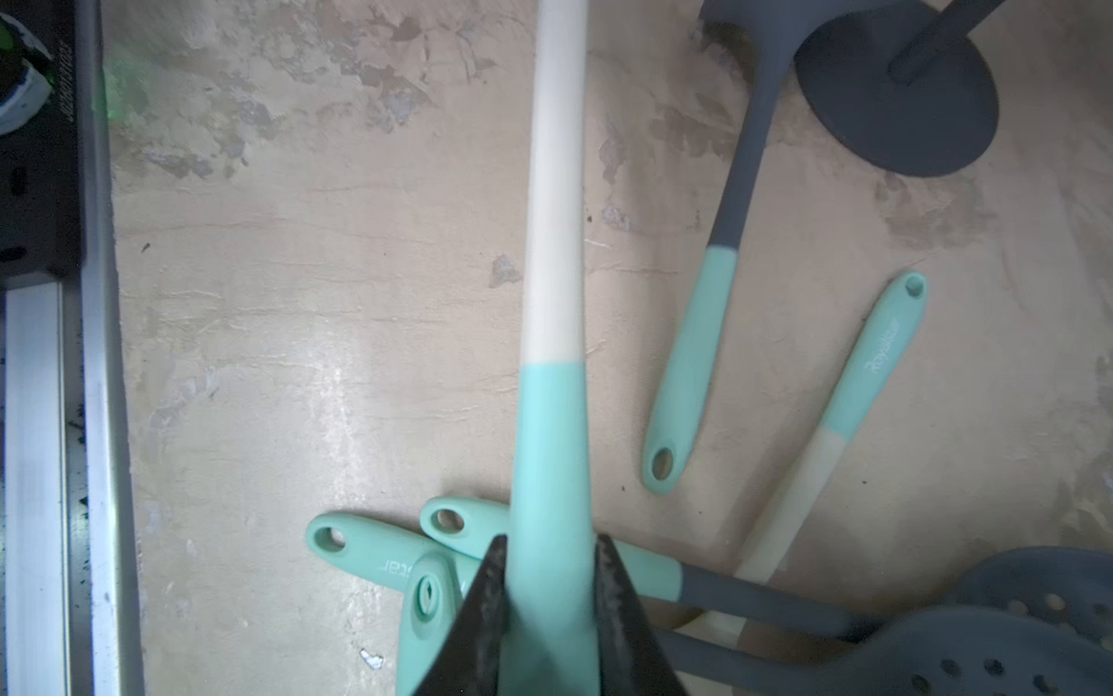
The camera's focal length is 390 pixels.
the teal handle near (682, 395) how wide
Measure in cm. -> Roughly 2.1 centimeters.
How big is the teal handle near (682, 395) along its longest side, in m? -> About 0.119 meters, I think.
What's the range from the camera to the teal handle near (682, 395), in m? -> Around 0.186 meters.
